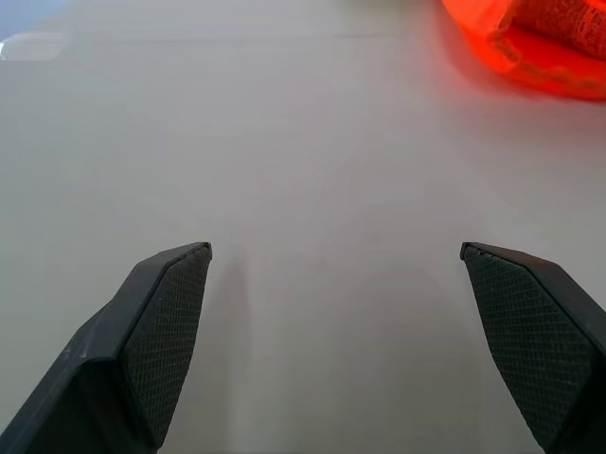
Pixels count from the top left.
In the actual world, the point at column 531, row 408 is how far from the point at column 152, row 268, in m? Answer in a sentence. Answer: The vector from the point at column 531, row 408 to the point at column 152, row 268 has a length of 0.077 m.
Is it the point at column 285, row 355 or the point at column 152, row 268 that's farther from the camera? Answer in a sentence. Answer: When the point at column 285, row 355 and the point at column 152, row 268 are compared by camera distance, the farther is the point at column 285, row 355.
Which is the far one, the point at column 245, row 312 or the point at column 142, row 344? Answer in a sentence. Answer: Of the point at column 245, row 312 and the point at column 142, row 344, the one farther from the camera is the point at column 245, row 312.
Which one is farther, camera-wise: the point at column 531, row 408 or the point at column 558, row 102? Answer in a sentence. Answer: Between the point at column 531, row 408 and the point at column 558, row 102, the more distant from the lens is the point at column 558, row 102.
If you stretched a string from the point at column 142, row 344 straight to the point at column 558, row 102, how long would it be, in m? Answer in a sentence. Answer: Between the point at column 142, row 344 and the point at column 558, row 102, the distance is 0.215 m.
